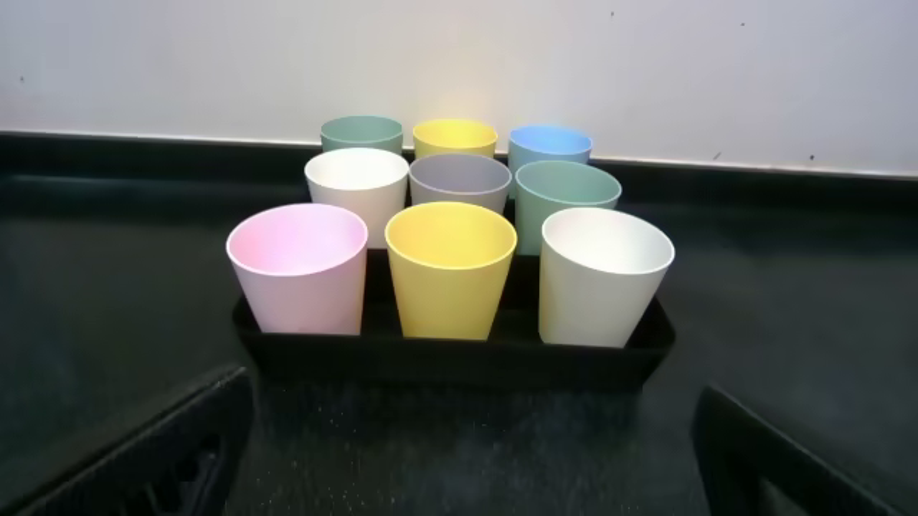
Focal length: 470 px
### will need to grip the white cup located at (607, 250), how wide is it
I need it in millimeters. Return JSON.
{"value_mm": 69}

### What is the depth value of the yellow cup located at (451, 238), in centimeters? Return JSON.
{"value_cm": 31.1}

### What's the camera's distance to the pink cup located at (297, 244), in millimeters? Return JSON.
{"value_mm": 298}

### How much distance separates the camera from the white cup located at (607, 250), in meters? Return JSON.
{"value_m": 0.323}

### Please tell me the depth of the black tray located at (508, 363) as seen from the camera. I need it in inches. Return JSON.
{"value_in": 11.1}

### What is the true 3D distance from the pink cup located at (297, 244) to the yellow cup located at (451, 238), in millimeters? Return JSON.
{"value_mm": 100}

